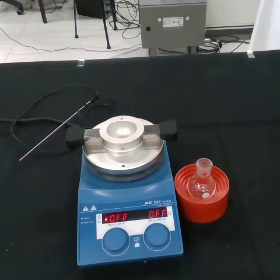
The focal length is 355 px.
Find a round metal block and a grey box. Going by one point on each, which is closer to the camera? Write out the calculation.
Round metal block: pixel (123, 144), depth ~ 58.5 cm
Grey box: pixel (173, 22), depth ~ 229.4 cm
Compare the depths: 58.5 < 229.4
Closer: round metal block
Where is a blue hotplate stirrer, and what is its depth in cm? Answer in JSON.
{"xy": [128, 210], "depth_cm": 56.2}
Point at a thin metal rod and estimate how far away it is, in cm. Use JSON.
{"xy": [39, 143], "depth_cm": 76.7}
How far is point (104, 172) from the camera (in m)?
0.585
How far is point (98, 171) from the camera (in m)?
0.594
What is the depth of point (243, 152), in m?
0.733
